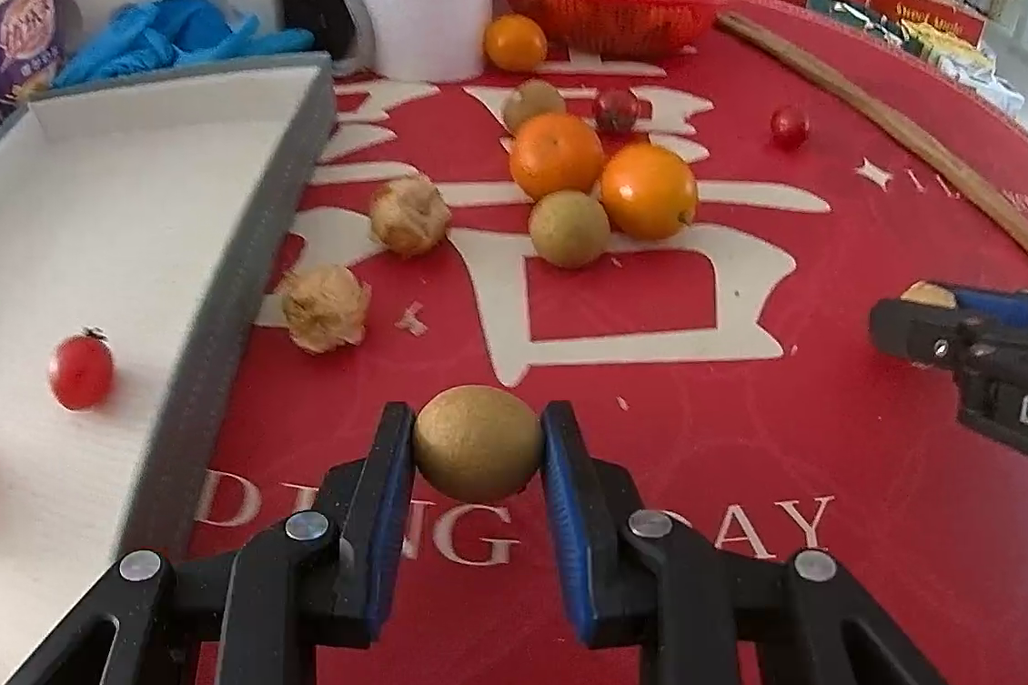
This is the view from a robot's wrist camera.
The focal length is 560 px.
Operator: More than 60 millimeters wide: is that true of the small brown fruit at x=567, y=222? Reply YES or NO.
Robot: NO
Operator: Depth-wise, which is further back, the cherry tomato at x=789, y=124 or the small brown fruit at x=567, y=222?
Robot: cherry tomato
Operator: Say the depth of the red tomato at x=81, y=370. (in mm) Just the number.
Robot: 140
